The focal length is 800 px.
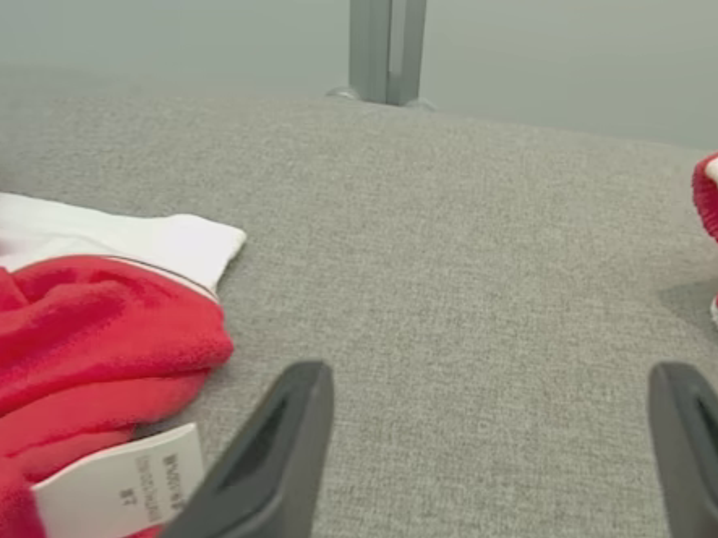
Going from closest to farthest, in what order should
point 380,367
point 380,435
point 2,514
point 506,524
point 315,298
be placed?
1. point 2,514
2. point 506,524
3. point 380,435
4. point 380,367
5. point 315,298

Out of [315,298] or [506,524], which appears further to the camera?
[315,298]

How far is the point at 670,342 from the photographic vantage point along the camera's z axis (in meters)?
0.238

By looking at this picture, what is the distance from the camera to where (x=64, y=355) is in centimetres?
20.3

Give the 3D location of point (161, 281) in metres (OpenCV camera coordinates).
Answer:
(-0.053, 0.004, 0.223)

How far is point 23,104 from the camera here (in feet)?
1.298

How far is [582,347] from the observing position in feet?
0.776

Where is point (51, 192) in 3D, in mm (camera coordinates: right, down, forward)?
(-114, -28, 316)

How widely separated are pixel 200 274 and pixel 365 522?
105 millimetres

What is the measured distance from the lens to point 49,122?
0.376 m

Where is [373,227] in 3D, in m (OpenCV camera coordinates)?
(0.006, -0.015, 0.295)

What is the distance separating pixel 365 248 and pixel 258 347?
62mm

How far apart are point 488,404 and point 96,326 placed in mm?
105

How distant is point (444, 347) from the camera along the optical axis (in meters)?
0.236

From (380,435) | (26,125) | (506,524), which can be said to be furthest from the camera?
(26,125)

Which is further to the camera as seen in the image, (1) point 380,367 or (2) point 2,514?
(1) point 380,367

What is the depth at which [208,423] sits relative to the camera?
0.211m

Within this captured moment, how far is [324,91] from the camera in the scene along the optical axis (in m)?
0.723

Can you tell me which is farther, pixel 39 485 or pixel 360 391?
pixel 360 391

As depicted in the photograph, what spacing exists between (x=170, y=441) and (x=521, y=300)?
13.8 cm

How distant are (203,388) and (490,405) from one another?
0.261 feet

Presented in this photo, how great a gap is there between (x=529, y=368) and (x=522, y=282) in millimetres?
44

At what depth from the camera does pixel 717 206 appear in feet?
0.769
